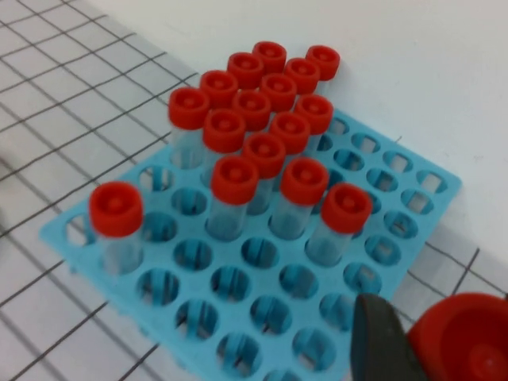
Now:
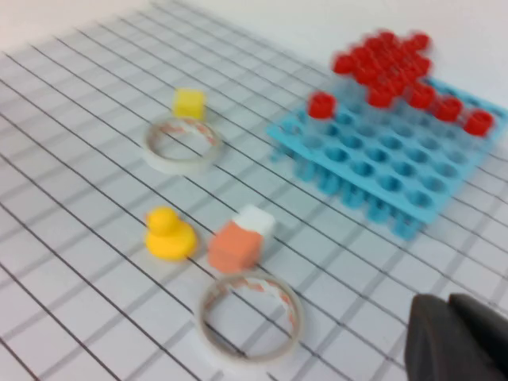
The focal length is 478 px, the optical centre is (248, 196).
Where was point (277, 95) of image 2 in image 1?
[122, 132]
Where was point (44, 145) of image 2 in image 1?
out of view
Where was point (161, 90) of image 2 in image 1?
out of view
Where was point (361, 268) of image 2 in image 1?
out of view
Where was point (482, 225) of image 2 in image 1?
out of view
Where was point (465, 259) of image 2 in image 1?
out of view
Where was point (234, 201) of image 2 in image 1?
out of view
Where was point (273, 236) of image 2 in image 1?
out of view
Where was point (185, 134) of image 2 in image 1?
out of view
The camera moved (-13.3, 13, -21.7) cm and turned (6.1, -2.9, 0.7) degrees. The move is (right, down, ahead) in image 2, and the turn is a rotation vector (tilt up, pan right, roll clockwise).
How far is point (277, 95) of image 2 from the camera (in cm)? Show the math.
Same point in image 1: (122, 132)
Lens distortion: small
Without the rotation = (122, 132) rotated by (-6.1, 2.9, -0.7) degrees = (148, 185)
Shift in x = 148 − 277 = -129 px
Pixels from centre = 148 − 248 = -100 px
Depth = (focal length × move right − pixels from centre × move ahead) / shift = (478 × (-13.3) − (-100) × (-21.7)) / (-129) = (-6357.4 − 2170) / (-129) = -8527.4 / (-129) = 66.1 cm
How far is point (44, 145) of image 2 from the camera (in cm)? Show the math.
Same point in image 1: out of view, so can't triangulate
Depth by eye ≈ 54.0 cm
